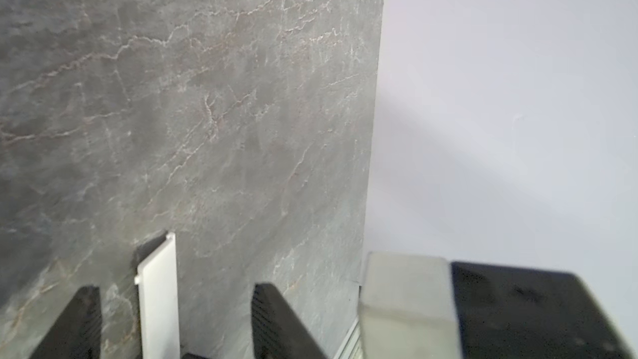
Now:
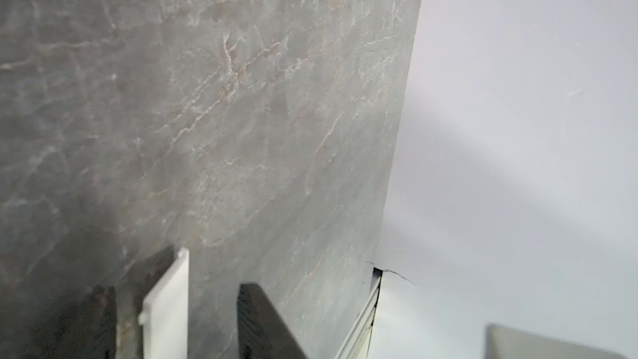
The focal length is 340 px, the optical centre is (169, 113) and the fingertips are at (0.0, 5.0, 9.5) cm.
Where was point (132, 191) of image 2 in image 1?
[143, 213]
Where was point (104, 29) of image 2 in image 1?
[123, 102]
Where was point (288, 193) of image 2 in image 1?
[265, 214]
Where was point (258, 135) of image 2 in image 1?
[236, 167]
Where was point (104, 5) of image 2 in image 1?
[123, 87]
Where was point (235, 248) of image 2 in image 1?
[222, 260]
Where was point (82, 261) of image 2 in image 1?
[109, 264]
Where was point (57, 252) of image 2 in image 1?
[94, 256]
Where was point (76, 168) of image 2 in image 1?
[106, 197]
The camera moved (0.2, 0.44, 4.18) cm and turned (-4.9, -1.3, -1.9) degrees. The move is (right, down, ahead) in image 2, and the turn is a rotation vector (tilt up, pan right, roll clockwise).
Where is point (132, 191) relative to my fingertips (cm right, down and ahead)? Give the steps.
In image 1: (143, 213)
Lens distortion: small
Without the rotation = (143, 213) rotated by (4.9, 1.3, 1.9) degrees = (148, 181)
Disparity in x = 148 - 132 = 16 px
Pixels from centre = 148 - 169 = -21 px
Depth = (focal length * move right - pixels from centre * move ahead) / disparity = (340 * 0.2 - (-21) * 4.18) / 16 = (68 - (-87.78)) / 16 = 155.78 / 16 = 9.7 cm
Right of the camera = (x - centre x) * depth / focal length = (132 - 169) * 9.7 / 340 = -1.1 cm
Down from the camera = (y - centre y) * depth / focal length = (191 - 113) * 9.7 / 340 = 2.2 cm
From the fingertips = (right, down, depth) - fingertips = (-1.1, 2.2, 9.7) - (0.0, 5.0, 9.5) = (-1.1, -2.8, 0.2) cm
Is that point where the fingertips would close? no
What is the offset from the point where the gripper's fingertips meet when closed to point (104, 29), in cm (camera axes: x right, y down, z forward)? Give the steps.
In image 1: (123, 102)
Lens distortion: small
Without the rotation = (123, 102) rotated by (4.9, 1.3, 1.9) degrees = (131, 71)
Disparity in y = 71 - 29 = 42 px
Pixels from centre = 71 - 113 = -42 px
Depth = (focal length * move down - pixels from centre * move ahead) / disparity = (340 * 0.44 - (-42) * 4.18) / 42 = (149.6 - (-175.56)) / 42 = 325.16 / 42 = 7.7 cm
Right of the camera = (x - centre x) * depth / focal length = (104 - 169) * 7.7 / 340 = -1.5 cm
Down from the camera = (y - centre y) * depth / focal length = (29 - 113) * 7.7 / 340 = -1.9 cm
From the fingertips = (right, down, depth) - fingertips = (-1.5, -1.9, 7.7) - (0.0, 5.0, 9.5) = (-1.5, -6.9, -1.8) cm
Is that point where the fingertips would close? no
